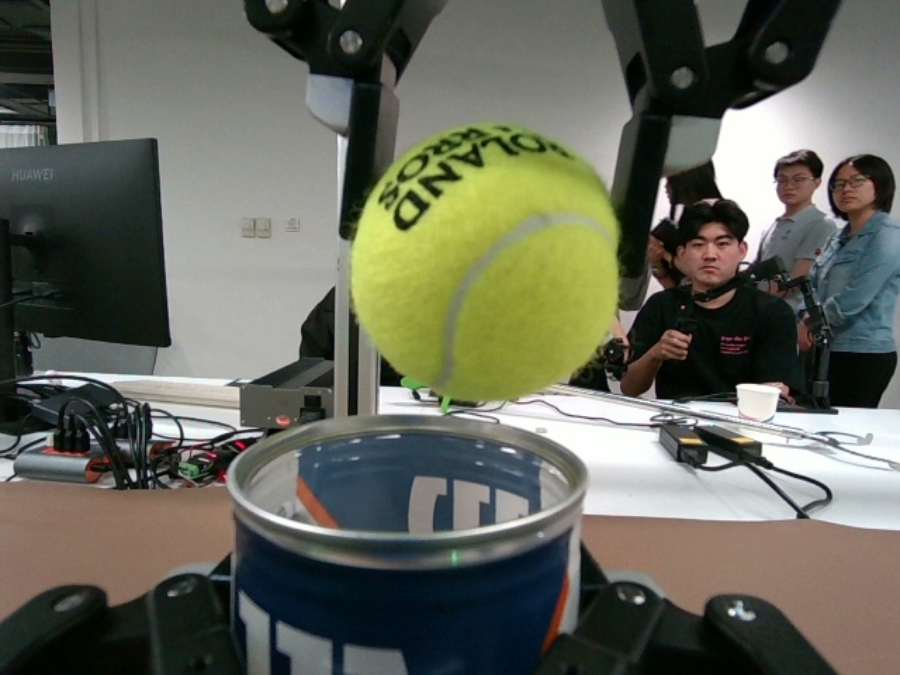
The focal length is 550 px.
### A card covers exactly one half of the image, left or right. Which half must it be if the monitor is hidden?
Left.

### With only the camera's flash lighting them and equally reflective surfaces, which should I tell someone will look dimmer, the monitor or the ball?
The monitor.

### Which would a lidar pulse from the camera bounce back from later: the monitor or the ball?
The monitor.

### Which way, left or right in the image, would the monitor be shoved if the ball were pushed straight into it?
Left.

